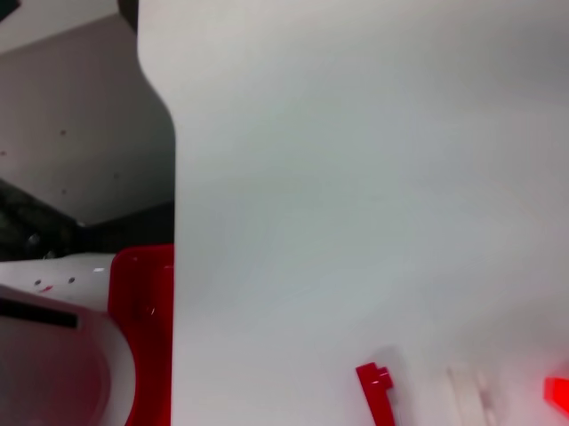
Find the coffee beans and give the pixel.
I don't see any coffee beans in this image.
At which pixel can you see the white block, and how far away, in meters?
x=465, y=390, 0.230 meters
Find a red box and give the pixel.
x=143, y=337
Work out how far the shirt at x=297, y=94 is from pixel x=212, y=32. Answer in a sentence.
I don't see the shirt anywhere in the frame.
